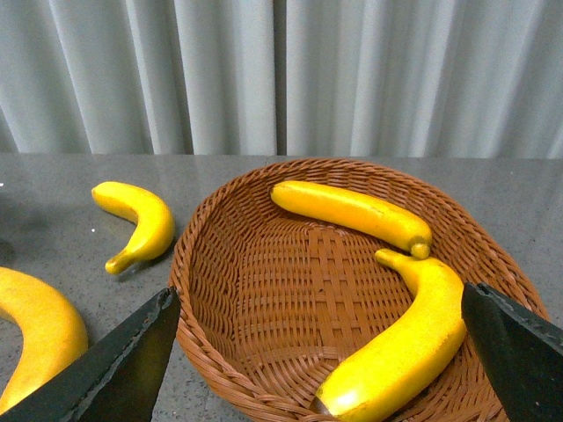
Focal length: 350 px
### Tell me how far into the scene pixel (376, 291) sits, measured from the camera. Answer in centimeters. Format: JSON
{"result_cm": 31.1}

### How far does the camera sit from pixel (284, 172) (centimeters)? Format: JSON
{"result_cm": 41.6}

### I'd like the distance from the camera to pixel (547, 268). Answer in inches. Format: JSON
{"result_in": 14.1}

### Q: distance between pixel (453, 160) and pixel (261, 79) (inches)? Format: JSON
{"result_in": 14.5}

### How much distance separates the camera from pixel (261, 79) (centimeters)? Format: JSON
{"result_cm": 57.5}

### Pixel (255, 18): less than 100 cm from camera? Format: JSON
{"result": true}

